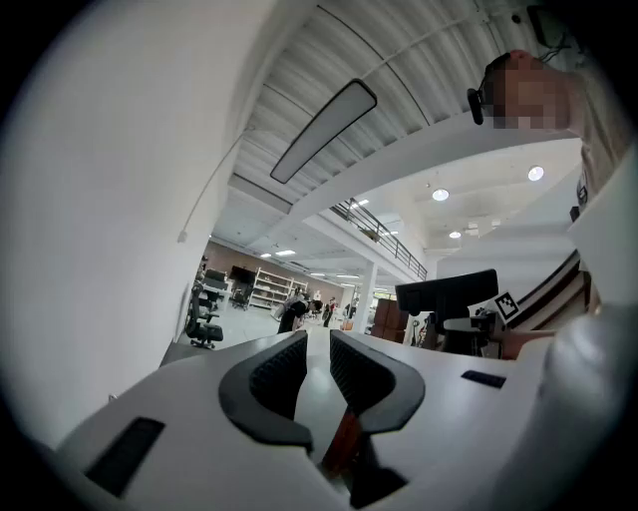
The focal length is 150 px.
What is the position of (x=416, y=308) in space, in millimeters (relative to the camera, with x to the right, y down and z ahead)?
(228, 121, 305)

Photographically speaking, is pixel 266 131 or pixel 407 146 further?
pixel 266 131

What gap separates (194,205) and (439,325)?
158.1cm

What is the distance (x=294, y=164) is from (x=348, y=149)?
56.0 centimetres

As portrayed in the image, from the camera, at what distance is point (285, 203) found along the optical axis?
248.5 centimetres

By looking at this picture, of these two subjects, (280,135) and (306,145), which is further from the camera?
(280,135)

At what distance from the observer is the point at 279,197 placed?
94.01 inches

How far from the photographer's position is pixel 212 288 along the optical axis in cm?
396.6

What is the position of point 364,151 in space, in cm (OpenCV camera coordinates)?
(43.8, -102.3, 123.1)

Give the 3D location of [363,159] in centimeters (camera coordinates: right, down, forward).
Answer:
(45.2, -99.7, 132.6)

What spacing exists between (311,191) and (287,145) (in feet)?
2.557

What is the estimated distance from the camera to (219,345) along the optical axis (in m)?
2.244

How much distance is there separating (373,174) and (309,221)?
5.057 feet

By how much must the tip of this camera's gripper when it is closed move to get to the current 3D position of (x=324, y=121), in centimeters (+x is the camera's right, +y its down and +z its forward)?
(2.8, -91.1, 64.0)

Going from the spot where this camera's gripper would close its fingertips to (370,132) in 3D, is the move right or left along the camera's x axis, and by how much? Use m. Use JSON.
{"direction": "right", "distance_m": 0.430}

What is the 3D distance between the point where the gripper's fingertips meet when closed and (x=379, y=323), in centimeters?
81.3

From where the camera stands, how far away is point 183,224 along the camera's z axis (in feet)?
2.985

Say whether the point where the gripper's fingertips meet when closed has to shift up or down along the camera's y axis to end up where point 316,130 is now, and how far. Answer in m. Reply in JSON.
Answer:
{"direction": "up", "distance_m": 0.906}

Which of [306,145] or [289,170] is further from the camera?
[289,170]

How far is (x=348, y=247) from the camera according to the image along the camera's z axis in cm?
322.7

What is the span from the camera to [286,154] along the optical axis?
1.080 meters

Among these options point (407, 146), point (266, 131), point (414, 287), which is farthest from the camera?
point (266, 131)

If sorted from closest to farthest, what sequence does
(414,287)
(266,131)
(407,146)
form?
(414,287) → (407,146) → (266,131)

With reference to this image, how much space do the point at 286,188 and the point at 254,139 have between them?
0.859 meters

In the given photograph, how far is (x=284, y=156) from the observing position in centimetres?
110.6

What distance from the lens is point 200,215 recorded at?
1310 millimetres

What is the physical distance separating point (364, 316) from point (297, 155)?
3577 mm
